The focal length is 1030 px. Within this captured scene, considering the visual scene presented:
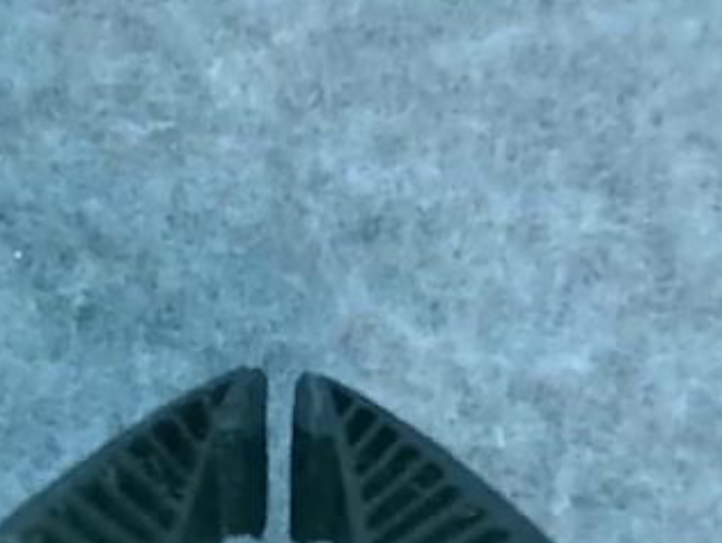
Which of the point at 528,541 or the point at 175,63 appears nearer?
the point at 528,541

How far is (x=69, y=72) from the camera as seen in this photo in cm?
14.3

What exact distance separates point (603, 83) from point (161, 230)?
64 mm

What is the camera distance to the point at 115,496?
10.3 centimetres

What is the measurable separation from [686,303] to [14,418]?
91mm

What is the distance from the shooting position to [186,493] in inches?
4.13

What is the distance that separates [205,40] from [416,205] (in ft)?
0.12

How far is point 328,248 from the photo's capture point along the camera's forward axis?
0.14 metres

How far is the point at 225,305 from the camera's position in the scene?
0.459ft

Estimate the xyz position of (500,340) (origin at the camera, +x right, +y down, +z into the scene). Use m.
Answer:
(0.019, 0.009, 0.138)

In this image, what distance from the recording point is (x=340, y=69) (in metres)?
0.14

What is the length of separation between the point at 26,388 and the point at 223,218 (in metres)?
0.04

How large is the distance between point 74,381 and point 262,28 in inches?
2.16

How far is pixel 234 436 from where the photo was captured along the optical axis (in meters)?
0.11

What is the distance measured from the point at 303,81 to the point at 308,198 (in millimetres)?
16

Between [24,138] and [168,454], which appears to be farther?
[24,138]

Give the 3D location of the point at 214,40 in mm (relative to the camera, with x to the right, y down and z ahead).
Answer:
(-21, -32, 143)

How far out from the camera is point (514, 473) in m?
0.14

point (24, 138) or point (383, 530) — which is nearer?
point (383, 530)

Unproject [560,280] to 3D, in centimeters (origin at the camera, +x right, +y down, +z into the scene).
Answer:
(2.6, 0.1, 13.9)

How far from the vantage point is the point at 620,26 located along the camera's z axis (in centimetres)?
14.1
